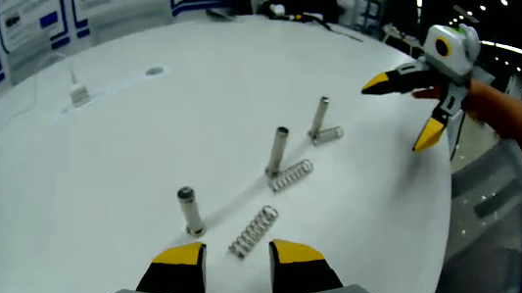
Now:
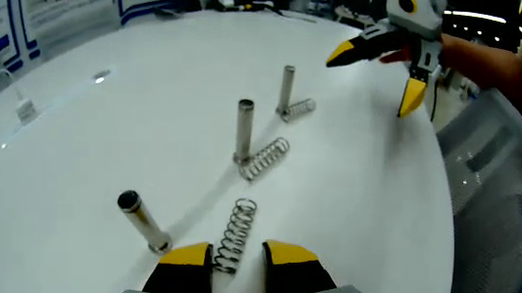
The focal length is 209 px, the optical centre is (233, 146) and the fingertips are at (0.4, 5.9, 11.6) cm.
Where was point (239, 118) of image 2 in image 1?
[275, 141]
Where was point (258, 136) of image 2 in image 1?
[288, 155]
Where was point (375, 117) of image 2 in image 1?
[397, 147]
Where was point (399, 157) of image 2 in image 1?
[410, 188]
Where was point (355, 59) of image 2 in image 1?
[388, 90]
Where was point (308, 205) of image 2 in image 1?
[319, 219]
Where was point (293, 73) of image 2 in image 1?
[327, 104]
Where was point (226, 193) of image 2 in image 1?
[254, 199]
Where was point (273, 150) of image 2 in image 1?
[299, 169]
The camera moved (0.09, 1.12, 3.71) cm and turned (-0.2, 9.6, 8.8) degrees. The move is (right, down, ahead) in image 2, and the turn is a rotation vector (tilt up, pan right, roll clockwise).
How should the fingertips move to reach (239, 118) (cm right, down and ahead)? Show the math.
Match in image 1: (275, 141)
Lens distortion: small
Corrected for the turn = (275, 141) rotated by (0.2, -9.6, -8.8) degrees = (238, 137)
Shift in y = 137 - 118 = 19 px
Pixels from centre = 137 - 146 = -9 px
Depth = (focal length * move down - pixels from centre * move ahead) / shift = (209 * 1.12 - (-9) * 3.71) / 19 = (234.08 - (-33.39)) / 19 = 267.47 / 19 = 14.1 cm
Right of the camera = (x - centre x) * depth / focal length = (239 - 233) * 14.1 / 209 = 0.4 cm
Down from the camera = (y - centre y) * depth / focal length = (118 - 146) * 14.1 / 209 = -1.9 cm
From the fingertips = (right, down, depth) - fingertips = (0.4, -1.9, 14.1) - (0.4, 5.9, 11.6) = (0.0, -7.8, 2.5) cm
Between the fingers? no
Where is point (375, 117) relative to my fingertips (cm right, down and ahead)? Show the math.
Match in image 1: (397, 147)
Lens distortion: too large to triangulate
Estimated depth: about 24.7 cm
Right of the camera: about 20.5 cm
Down from the camera: about -4.2 cm
From the fingertips = (right, down, depth) - fingertips = (20.5, -4.2, 24.7) - (0.4, 5.9, 11.6) = (20.1, -10.1, 13.1) cm
Between the fingers? no
